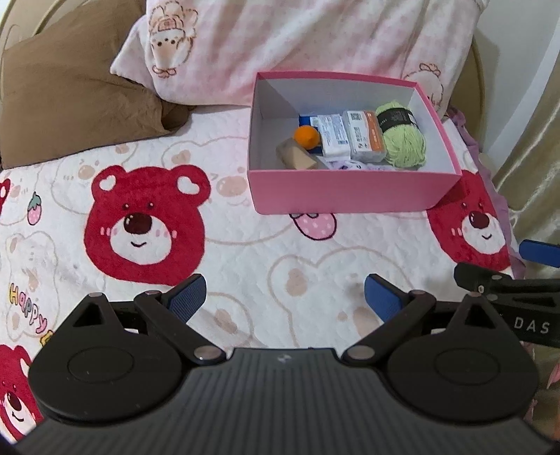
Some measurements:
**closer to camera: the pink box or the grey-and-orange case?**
The pink box

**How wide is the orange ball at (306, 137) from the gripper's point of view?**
Around 3.7 centimeters

